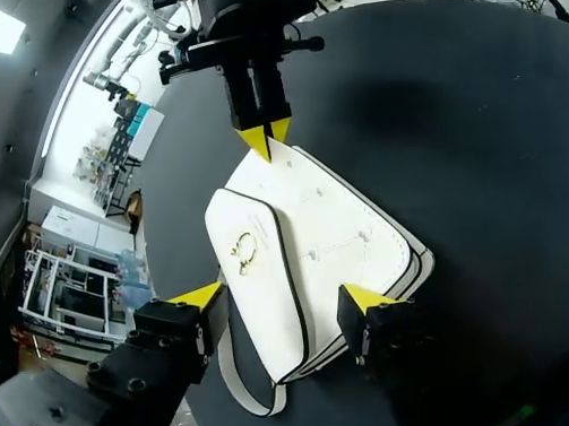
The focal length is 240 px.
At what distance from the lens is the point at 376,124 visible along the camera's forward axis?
0.676ft

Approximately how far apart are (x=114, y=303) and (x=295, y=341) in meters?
4.05

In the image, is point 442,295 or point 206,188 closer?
point 442,295

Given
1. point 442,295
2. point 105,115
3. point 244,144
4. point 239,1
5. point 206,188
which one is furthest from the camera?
point 105,115

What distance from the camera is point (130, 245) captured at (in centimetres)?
397.7

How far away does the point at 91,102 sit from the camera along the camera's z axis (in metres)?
3.25

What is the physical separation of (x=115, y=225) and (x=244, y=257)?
5168 mm

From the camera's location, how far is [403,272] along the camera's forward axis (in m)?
0.11

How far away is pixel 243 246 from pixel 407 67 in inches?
9.64

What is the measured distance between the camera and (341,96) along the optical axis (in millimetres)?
250

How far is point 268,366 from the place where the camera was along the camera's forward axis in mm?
153

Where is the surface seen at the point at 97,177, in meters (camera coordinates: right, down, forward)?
(-3.896, -0.689, 3.851)

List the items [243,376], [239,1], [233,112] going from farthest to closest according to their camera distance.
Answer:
[243,376] > [233,112] > [239,1]

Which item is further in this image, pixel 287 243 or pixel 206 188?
pixel 206 188

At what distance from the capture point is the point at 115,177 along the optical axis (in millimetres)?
3973

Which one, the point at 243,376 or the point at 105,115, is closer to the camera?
the point at 243,376

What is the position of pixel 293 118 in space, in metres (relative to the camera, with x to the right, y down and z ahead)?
(0.012, -0.125, 0.300)

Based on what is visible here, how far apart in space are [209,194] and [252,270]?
0.25 metres

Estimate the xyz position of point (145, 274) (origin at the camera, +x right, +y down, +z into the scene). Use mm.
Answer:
(-2025, 913, 3003)

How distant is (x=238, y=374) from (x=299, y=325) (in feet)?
0.53

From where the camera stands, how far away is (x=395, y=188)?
17.8 cm

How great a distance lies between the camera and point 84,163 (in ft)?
11.83

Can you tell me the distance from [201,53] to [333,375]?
273mm
